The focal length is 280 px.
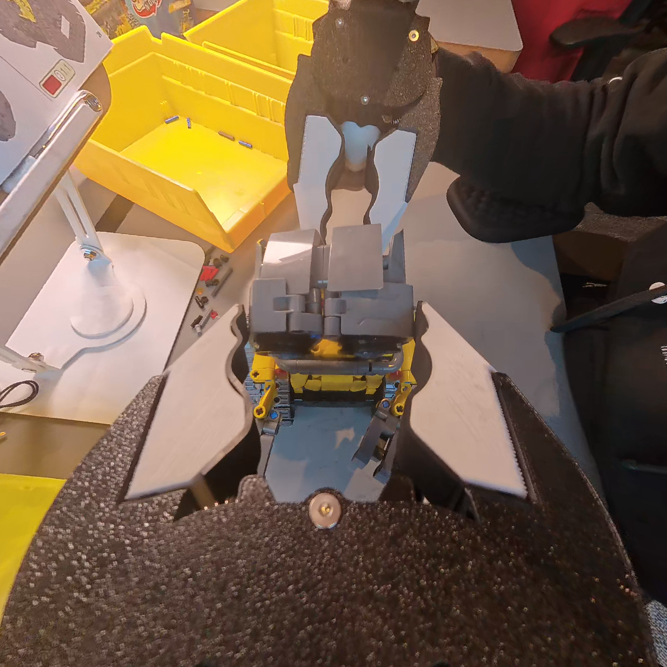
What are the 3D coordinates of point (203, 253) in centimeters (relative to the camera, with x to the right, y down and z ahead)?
(-16.5, -10.2, 35.5)

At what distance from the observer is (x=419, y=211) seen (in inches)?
15.88

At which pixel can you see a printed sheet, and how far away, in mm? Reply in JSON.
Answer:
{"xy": [36, 72], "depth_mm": 186}

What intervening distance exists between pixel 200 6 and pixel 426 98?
2.182 ft

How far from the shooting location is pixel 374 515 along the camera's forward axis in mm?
51

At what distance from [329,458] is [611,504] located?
0.263 meters

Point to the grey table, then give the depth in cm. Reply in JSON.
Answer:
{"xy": [476, 288], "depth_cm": 35.2}

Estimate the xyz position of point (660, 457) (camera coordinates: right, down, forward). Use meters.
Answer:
(0.253, 0.096, 0.216)

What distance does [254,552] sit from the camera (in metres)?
0.047

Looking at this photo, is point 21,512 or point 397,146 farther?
point 21,512

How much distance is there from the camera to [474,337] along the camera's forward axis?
1.060 ft

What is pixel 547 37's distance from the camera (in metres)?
0.704

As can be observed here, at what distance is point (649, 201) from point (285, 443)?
444 millimetres

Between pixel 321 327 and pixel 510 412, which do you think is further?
pixel 321 327

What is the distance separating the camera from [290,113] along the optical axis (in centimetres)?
17.3

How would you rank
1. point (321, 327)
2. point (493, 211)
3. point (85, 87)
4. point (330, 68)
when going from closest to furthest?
point (321, 327) < point (330, 68) < point (85, 87) < point (493, 211)

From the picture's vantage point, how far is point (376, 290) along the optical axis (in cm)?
12.3

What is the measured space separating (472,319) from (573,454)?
164 millimetres

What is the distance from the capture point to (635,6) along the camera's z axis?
74.9 cm
